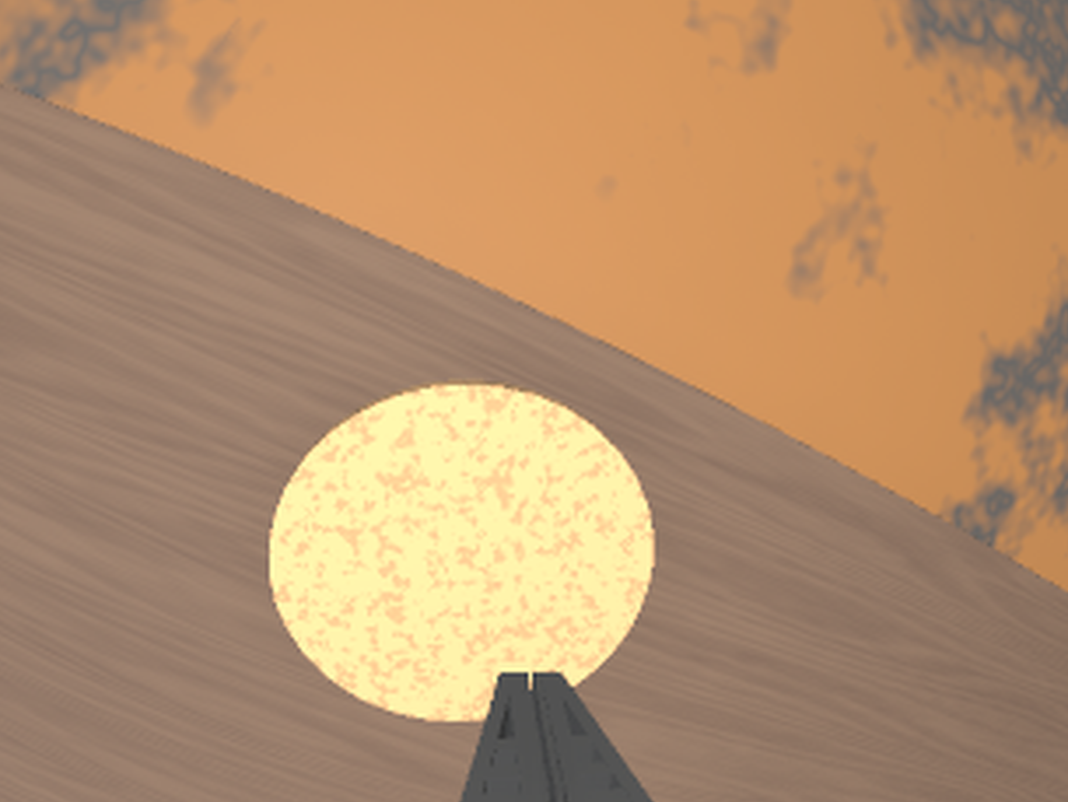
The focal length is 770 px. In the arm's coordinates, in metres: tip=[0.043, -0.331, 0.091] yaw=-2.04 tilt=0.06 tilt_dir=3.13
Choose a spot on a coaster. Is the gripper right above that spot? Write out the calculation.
Coaster: at (460, 548)
Where the gripper would land: (500, 554)
Offset right in the picture ~ -0.010 m
Offset up in the picture ~ 0.002 m
Picture right, in the arm's axes = (cos(yaw), sin(yaw)) = (cos(-2.04), sin(-2.04)) = (-0.452, -0.892)
Picture up, in the arm's axes = (-sin(yaw), cos(yaw)) = (0.892, -0.452)
Move = offset right * picture right + offset up * picture up = -0.010 * (-0.452, -0.892) + 0.002 * (0.892, -0.452) = (0.006, 0.008) m
Target = tip + move = (0.043, -0.331) + (0.006, 0.008) = (0.049, -0.323) m
Distance to move = sqrt(0.006**2 + 0.008**2) = 0.010 m
Lined up (within 0.02 m)? 0.010 < 0.02, so yes
